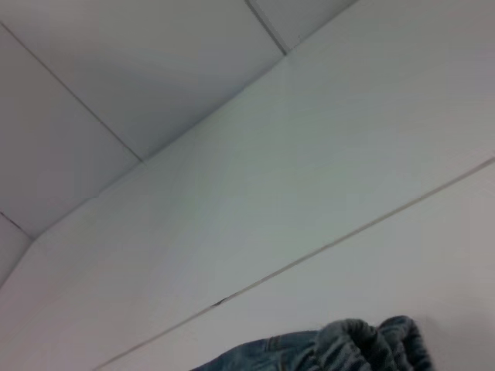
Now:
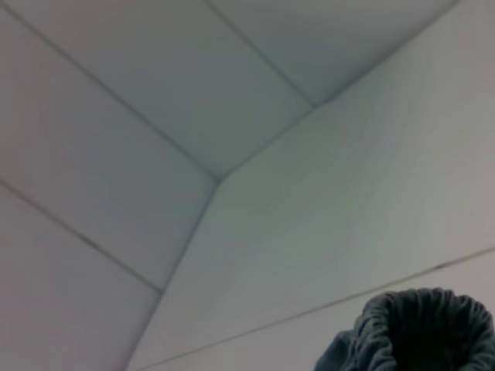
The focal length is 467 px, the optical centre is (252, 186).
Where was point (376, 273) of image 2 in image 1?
[162, 319]
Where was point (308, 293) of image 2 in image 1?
[95, 350]
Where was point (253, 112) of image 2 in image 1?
[73, 164]
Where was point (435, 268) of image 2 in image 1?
[213, 306]
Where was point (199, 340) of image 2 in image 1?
out of view
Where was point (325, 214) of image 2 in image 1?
[129, 264]
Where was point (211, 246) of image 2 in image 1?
[9, 312]
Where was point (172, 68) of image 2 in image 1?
out of view
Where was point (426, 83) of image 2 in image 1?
[233, 138]
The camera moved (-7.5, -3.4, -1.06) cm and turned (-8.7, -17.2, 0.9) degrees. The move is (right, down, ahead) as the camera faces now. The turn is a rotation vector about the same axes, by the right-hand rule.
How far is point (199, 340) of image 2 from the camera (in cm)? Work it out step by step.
Same point in image 1: out of view, so can't triangulate
Estimated depth ≈ 74.6 cm
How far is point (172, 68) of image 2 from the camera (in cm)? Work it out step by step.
Same point in image 1: out of view, so can't triangulate
Estimated depth ≈ 106.4 cm
